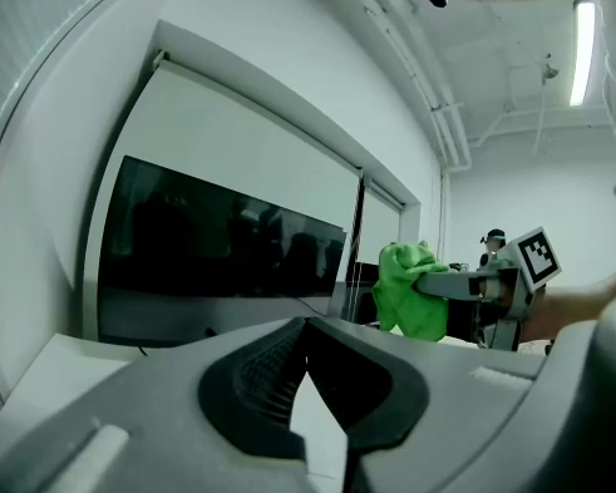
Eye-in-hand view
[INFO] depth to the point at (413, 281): 8.3 inches.
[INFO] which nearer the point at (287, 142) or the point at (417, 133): The point at (287, 142).
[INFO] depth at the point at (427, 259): 8.4 inches.
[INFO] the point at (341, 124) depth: 34.3 inches.
